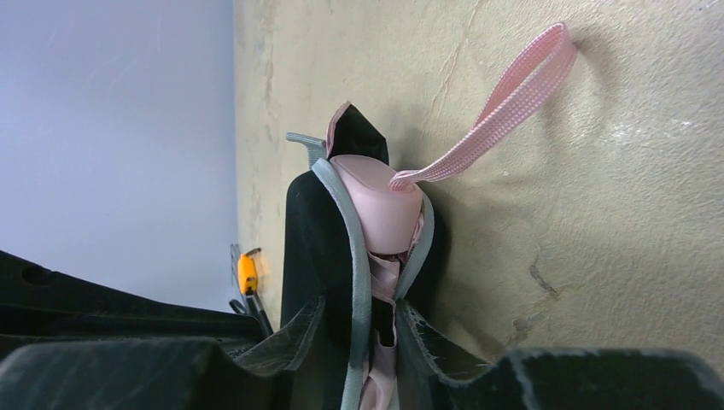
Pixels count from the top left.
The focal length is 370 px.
the point at (271,337) range from camera ... 9 cm
the point at (41,102) observed depth ... 57 cm
proximity winner the point at (161,359) vs the umbrella at (385,205) ... the point at (161,359)
the point at (378,366) distance to camera ... 13 cm
farthest of the point at (666,244) and the point at (531,56) ... the point at (531,56)
